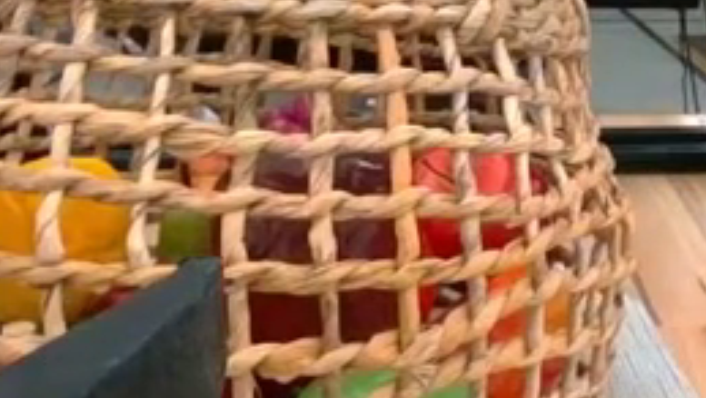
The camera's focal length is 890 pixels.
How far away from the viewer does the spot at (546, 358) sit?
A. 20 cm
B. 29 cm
B
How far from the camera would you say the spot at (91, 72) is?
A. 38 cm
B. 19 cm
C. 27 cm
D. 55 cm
C
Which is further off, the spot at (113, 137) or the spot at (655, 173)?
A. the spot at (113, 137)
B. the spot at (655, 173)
B
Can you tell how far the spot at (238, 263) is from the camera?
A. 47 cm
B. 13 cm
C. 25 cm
C
